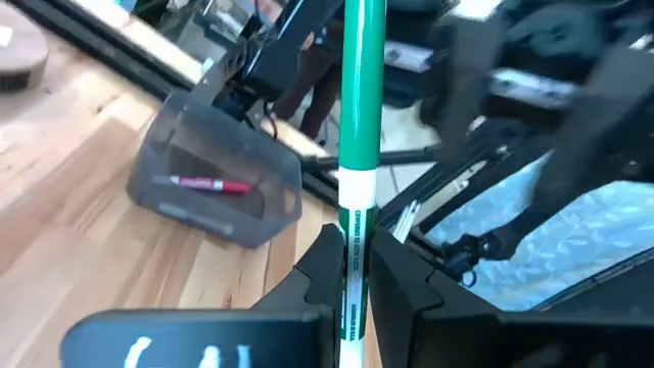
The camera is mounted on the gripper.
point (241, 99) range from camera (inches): 20
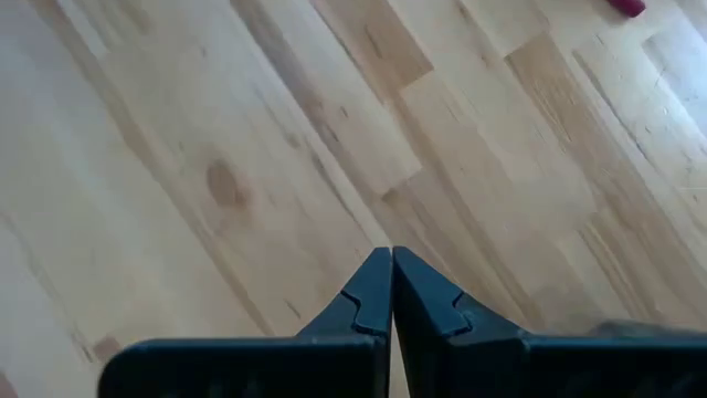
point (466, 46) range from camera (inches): 9
